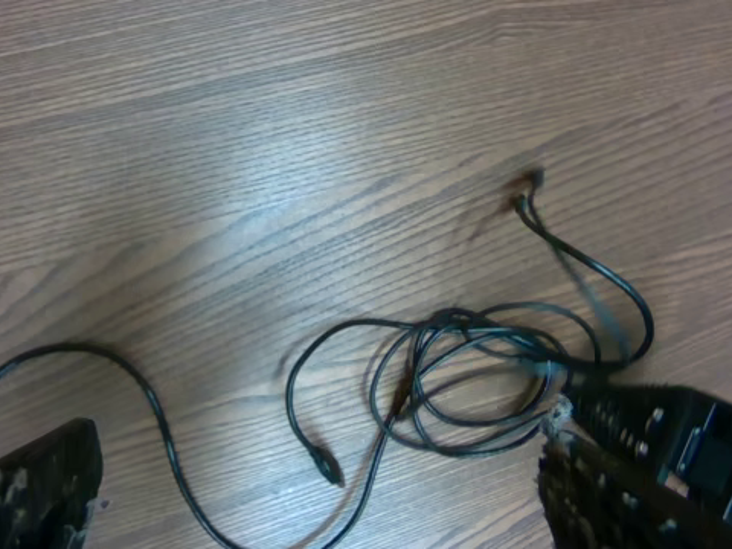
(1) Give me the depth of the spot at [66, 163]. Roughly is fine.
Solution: Close to 31 centimetres.
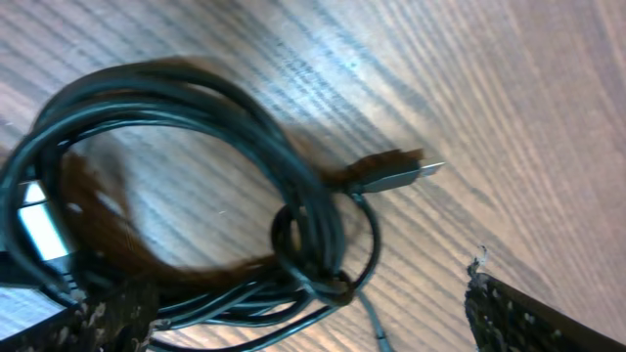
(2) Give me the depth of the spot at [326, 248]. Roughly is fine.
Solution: Close to 15 centimetres.
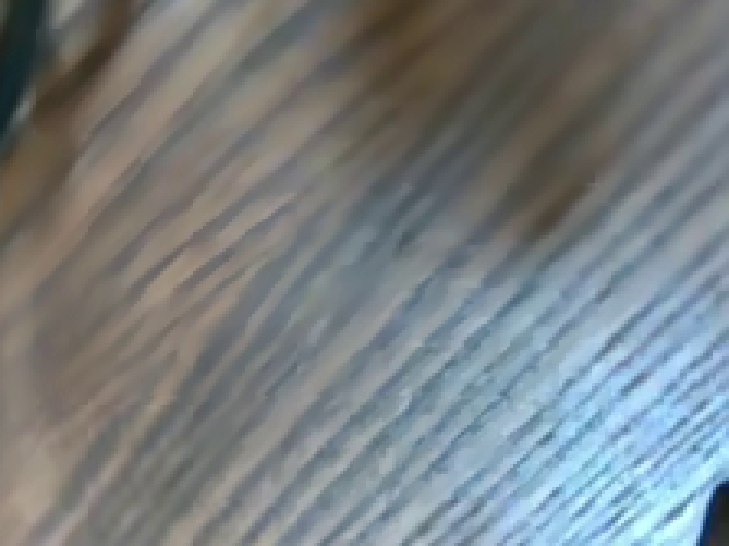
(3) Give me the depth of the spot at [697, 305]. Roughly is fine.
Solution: Close to 14 centimetres.
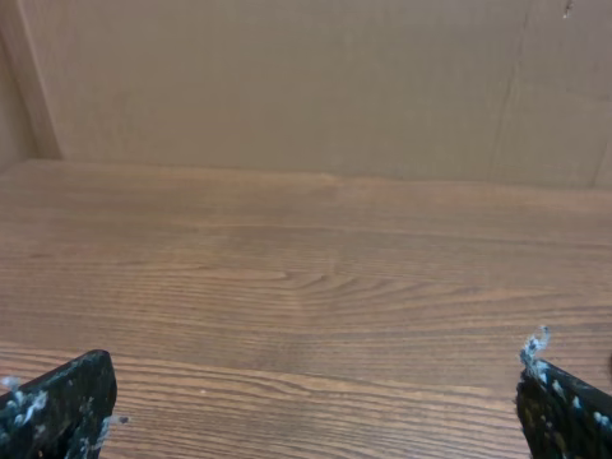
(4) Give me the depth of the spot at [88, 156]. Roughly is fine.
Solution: Close to 68 centimetres.
